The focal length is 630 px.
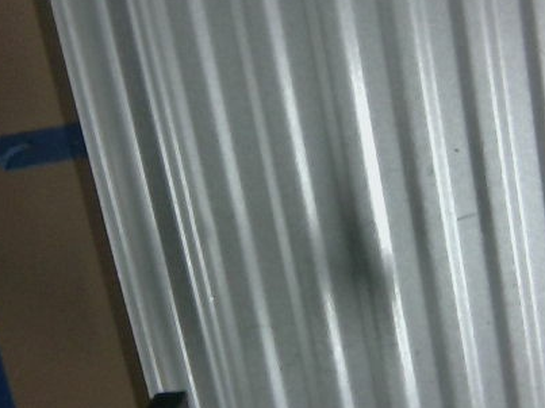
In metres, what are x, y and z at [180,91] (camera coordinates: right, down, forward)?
(-0.025, -0.031, 0.177)

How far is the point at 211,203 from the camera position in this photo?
184mm

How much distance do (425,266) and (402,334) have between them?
0.022 m

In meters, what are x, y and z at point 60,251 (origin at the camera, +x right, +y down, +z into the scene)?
(-0.061, 0.014, 0.188)

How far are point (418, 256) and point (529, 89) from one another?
0.058 m

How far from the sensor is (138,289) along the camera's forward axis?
0.621 feet

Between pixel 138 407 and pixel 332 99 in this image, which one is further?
pixel 138 407

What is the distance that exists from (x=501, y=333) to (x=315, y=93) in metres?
0.093

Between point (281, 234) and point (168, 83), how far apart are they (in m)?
0.054

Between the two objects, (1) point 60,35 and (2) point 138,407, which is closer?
(1) point 60,35

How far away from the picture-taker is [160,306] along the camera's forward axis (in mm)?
190

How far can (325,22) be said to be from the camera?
172mm

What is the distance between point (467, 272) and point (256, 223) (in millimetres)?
65

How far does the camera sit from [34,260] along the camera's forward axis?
0.189 m

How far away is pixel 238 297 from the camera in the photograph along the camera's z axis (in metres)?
0.190

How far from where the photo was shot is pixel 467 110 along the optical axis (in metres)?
0.176

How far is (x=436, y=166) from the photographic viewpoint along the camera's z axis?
180mm

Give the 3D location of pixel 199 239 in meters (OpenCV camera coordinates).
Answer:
(-0.021, 0.010, 0.186)

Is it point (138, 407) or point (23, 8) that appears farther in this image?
point (138, 407)

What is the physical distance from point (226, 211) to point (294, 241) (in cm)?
2.2

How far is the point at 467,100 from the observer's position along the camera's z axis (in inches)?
6.93
